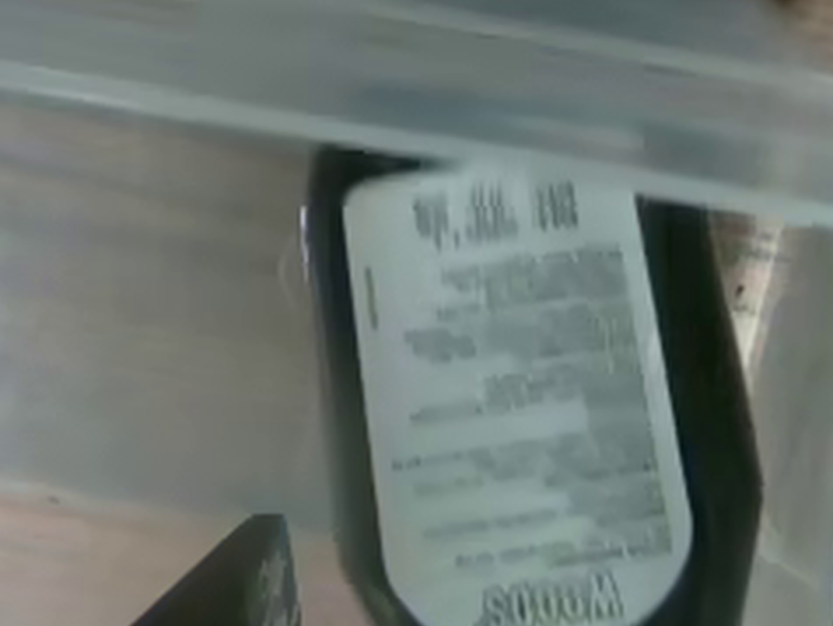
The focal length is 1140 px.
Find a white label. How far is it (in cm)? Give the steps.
Pixel: (537, 526)
Opposite edges: (373, 429), (665, 391)
Size in the image = √((665 − 373)² + (429 − 391)²) = 294 px
True size ≈ 3.3 cm
Depth = focal length × true size / size in the image = 1140 × 3.3 / 294 = 12.8 cm
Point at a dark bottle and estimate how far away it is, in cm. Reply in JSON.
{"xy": [544, 456], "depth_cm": 12.7}
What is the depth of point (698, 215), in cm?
13.6
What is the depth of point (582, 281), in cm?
13.1
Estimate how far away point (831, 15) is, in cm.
16.4
